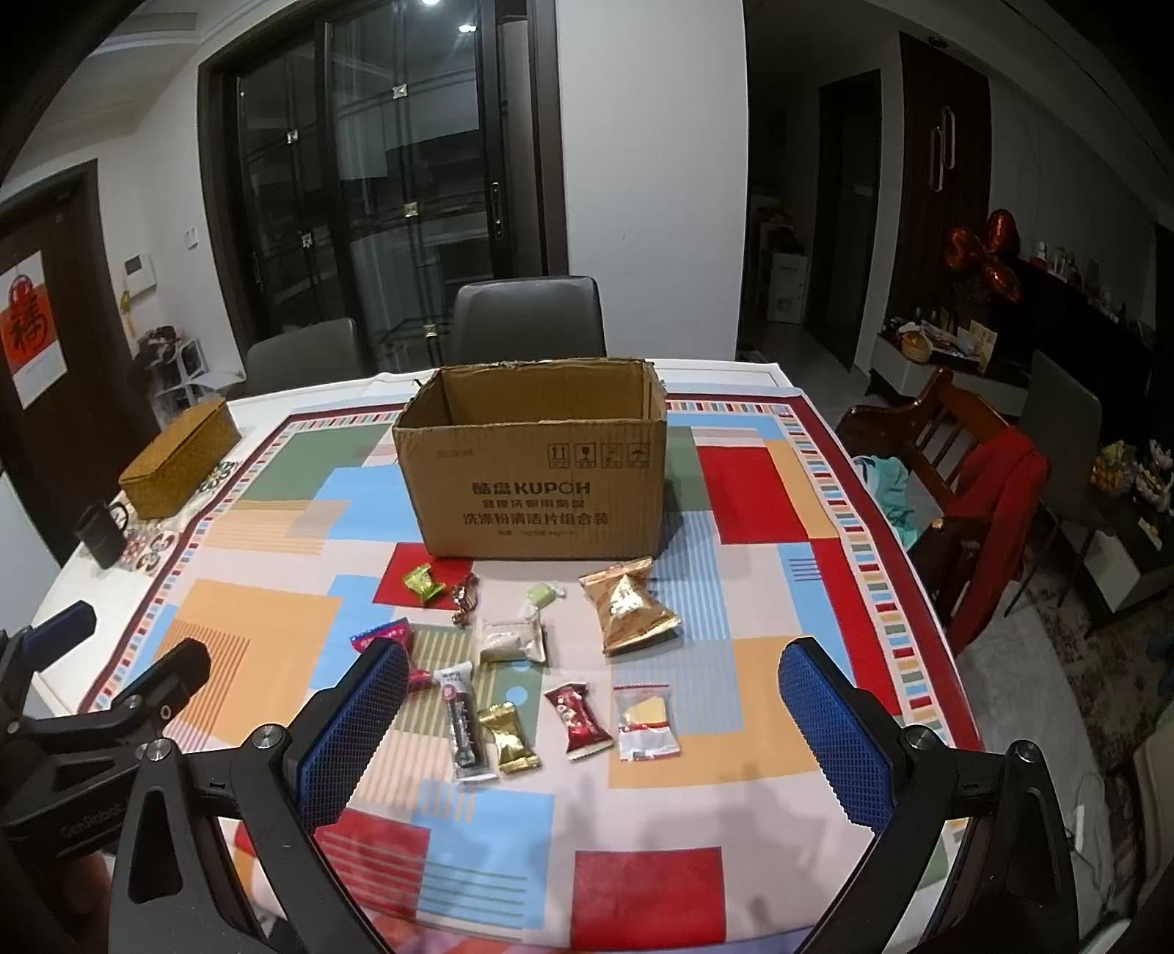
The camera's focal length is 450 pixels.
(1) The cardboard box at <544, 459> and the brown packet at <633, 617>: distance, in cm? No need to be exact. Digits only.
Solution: 15
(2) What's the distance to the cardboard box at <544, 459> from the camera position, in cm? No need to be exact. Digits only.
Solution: 36
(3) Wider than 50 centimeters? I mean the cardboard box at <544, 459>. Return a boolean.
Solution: false
